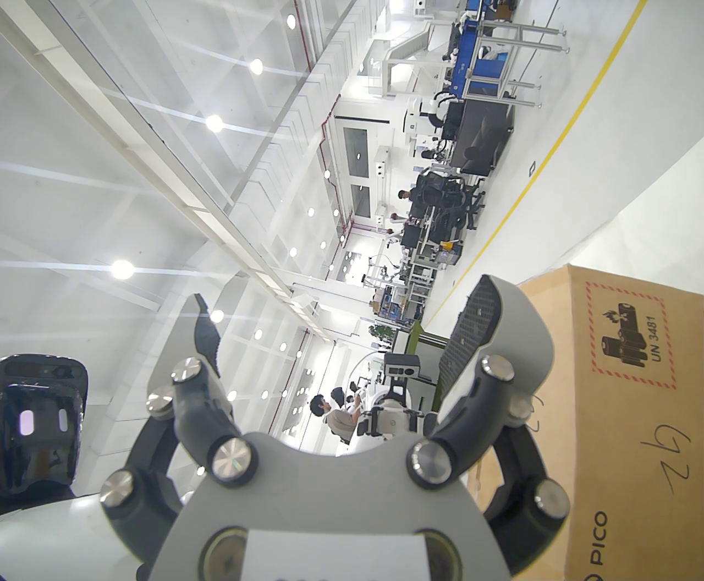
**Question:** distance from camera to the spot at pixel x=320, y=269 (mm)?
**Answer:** 7142 mm.

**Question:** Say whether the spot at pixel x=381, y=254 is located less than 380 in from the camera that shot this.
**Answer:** Yes.

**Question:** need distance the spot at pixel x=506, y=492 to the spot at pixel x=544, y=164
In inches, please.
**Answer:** 121.7 in.

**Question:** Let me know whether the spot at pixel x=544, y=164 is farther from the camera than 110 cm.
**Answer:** Yes.

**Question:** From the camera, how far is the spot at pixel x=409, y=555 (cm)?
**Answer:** 4.2 cm.

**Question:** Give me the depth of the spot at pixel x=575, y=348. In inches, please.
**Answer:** 8.4 in.

